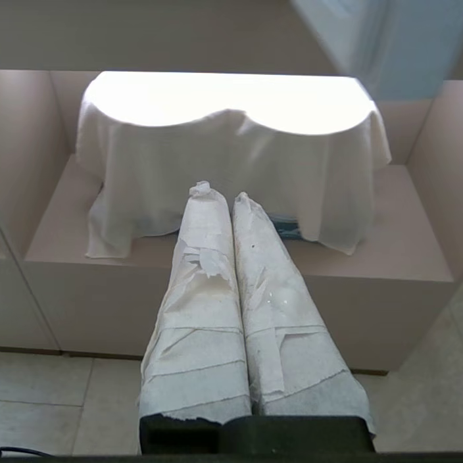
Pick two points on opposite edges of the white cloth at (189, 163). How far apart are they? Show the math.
Actual span ≈ 59.4 cm
Endpoints: (81, 165), (389, 161)
Span in pixels = √((389 - 81)² + (165 - 161)²) = 308 px
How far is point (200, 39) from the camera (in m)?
0.487
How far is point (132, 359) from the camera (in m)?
1.122
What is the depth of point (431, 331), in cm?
116.7
